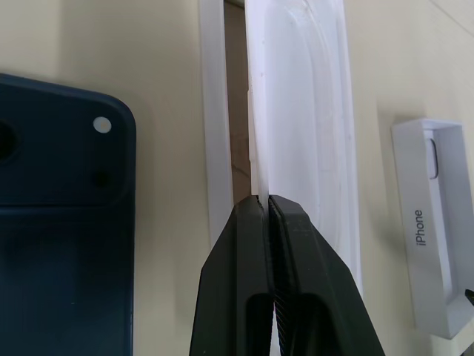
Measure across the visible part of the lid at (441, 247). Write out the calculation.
Real size ~ 18.5 cm
Opposite edges: (425, 119), (453, 338)
Size in the image = sqrt((453 - 425)**2 + (338 - 119)**2) = 221 px
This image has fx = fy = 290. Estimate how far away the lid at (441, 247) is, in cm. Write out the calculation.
Depth = focal length * real size / size in the image = 290 * 18.5 / 221 = 24.3 cm
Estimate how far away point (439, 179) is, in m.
0.284
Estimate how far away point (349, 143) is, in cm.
18.0
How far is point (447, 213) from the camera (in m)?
0.288
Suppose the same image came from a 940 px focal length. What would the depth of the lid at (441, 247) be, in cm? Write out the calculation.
Depth = focal length * real size / size in the image = 940 * 18.5 / 221 = 78.7 cm
